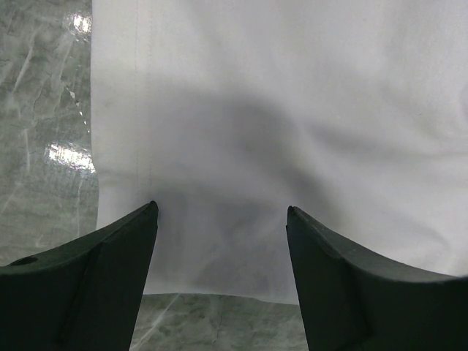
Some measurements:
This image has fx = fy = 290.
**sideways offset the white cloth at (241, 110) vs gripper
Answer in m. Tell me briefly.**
Should be 0.010m right.

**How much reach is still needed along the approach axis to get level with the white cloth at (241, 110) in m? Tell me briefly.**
Approx. 0.039m.

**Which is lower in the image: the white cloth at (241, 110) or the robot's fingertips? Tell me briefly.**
The robot's fingertips are lower in the image.

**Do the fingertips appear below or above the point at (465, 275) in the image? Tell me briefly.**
The fingertips appear above the point at (465, 275) in the image.

